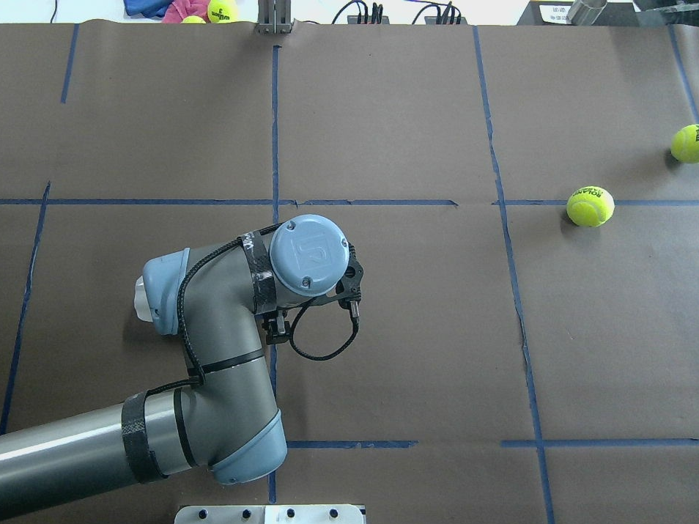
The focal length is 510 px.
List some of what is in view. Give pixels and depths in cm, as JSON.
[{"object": "Wilson yellow tennis ball", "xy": [692, 143], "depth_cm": 89.0}, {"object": "Roland Garros tennis ball", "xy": [587, 206], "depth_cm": 83.6}, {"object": "spare yellow tennis ball", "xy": [219, 11], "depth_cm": 112.3}, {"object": "pink cloth", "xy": [179, 9], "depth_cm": 115.8}, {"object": "blue cloth", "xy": [135, 9], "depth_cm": 117.6}]
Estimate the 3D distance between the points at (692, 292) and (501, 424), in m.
0.407
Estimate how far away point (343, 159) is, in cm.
93.1
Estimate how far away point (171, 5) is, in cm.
116.2
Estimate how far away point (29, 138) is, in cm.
93.7
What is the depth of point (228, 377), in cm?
46.3
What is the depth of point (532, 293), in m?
0.842
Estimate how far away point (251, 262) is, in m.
0.481
